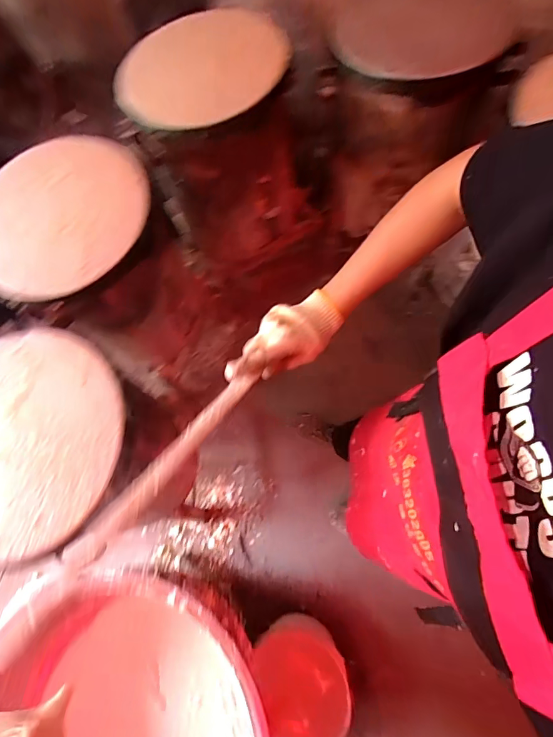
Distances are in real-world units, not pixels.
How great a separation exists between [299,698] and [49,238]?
124.4cm

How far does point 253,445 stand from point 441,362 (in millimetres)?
1169

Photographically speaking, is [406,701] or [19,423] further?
[406,701]

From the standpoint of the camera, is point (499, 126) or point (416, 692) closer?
point (499, 126)

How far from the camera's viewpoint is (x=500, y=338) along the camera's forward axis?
0.991 feet

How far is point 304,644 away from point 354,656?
10.39 inches

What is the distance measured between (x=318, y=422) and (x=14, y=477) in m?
0.990

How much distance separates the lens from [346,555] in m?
1.395

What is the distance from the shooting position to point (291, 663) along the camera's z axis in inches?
41.95

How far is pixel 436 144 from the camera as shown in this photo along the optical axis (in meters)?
1.013

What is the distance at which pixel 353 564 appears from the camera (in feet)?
4.510

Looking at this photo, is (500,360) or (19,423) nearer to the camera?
(500,360)

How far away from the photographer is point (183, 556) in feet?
4.431

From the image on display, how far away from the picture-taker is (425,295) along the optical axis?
1.593 metres

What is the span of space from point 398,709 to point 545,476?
51.48 inches

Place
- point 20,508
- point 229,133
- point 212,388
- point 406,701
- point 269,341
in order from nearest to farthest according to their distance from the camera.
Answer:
1. point 269,341
2. point 20,508
3. point 229,133
4. point 406,701
5. point 212,388

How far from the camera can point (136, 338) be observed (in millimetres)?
1037

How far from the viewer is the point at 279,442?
149.9 centimetres

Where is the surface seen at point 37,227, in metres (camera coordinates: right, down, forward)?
(-0.462, -0.271, 0.718)

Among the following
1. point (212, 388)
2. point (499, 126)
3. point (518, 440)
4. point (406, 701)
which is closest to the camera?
point (518, 440)

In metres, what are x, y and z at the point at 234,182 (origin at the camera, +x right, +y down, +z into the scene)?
(-0.114, -0.482, 1.014)

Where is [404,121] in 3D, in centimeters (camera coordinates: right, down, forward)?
(28.6, -56.6, 92.9)

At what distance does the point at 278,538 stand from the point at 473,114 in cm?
133.3
